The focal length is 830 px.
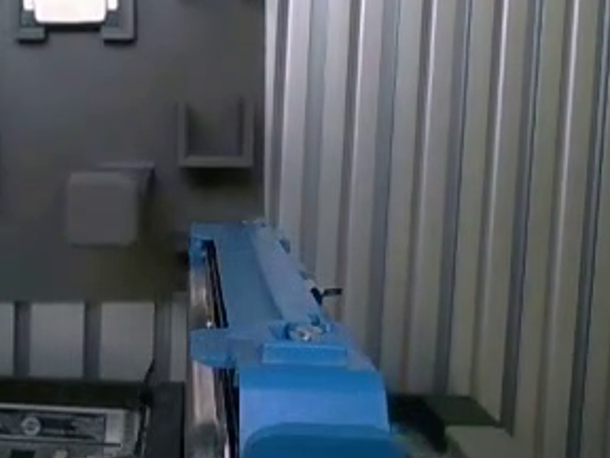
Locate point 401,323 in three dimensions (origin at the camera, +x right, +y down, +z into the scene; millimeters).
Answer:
(53, 52, 485)

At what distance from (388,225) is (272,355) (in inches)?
14.46

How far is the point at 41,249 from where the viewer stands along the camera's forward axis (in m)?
0.44

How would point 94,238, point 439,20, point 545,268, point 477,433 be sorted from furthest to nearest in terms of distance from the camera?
point 545,268
point 439,20
point 477,433
point 94,238

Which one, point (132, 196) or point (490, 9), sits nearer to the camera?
point (132, 196)

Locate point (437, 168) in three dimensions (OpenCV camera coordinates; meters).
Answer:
(0.072, -0.034, 0.475)

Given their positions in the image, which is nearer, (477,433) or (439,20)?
(477,433)

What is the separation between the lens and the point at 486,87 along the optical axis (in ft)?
1.55

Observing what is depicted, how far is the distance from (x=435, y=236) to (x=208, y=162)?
143 millimetres

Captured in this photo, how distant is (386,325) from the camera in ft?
1.59

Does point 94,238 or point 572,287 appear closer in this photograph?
point 94,238

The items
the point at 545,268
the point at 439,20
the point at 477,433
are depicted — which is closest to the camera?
the point at 477,433

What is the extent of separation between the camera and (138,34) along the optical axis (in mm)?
432

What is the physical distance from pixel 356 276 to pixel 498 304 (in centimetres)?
8.3

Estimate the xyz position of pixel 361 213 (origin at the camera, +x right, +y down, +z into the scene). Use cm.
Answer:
(3.0, -1.0, 47.3)

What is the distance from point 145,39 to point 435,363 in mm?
244

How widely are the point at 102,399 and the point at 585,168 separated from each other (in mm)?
297

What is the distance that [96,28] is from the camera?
0.43 m

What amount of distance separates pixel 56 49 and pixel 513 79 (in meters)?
0.25

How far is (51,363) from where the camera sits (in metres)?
0.46

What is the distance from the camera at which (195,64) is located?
439 millimetres

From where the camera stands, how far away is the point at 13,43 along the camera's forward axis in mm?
421

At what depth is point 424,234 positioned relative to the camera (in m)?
0.48
